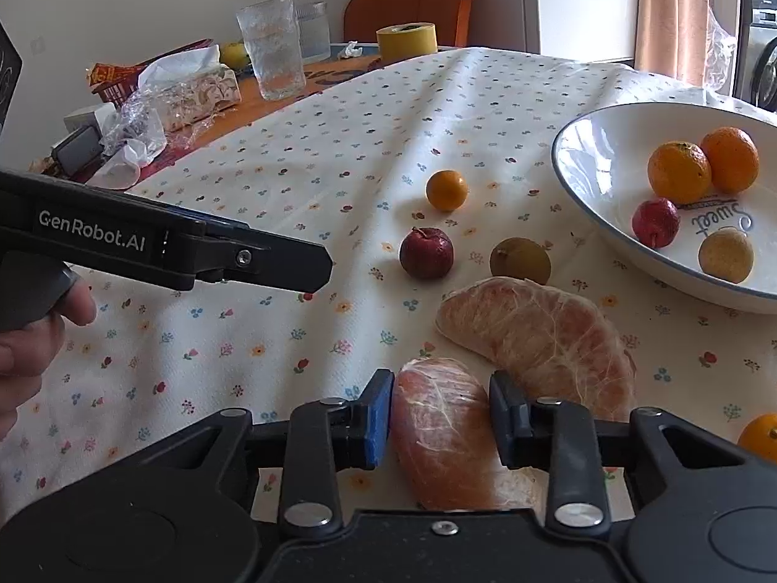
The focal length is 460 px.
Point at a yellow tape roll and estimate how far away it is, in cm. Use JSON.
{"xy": [412, 39], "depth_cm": 54.9}
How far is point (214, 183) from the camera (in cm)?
34.4
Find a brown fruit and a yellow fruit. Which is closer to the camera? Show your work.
Brown fruit: at (518, 257), depth ≈ 20.1 cm
Yellow fruit: at (677, 168), depth ≈ 23.3 cm
Depths: 20.1 < 23.3
Answer: brown fruit
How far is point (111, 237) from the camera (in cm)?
9.6
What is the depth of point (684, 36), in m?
1.036
